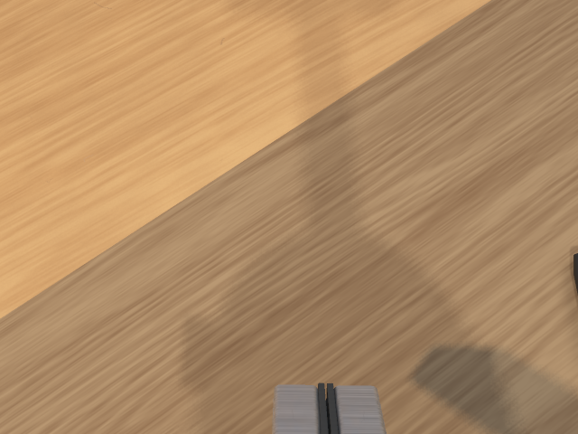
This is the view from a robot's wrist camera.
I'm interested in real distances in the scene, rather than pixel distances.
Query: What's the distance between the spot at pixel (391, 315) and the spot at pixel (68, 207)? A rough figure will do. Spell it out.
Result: Fifteen centimetres
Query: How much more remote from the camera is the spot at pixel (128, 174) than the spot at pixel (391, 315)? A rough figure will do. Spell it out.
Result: Five centimetres
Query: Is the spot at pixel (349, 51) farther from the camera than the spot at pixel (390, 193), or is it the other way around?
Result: The spot at pixel (349, 51)
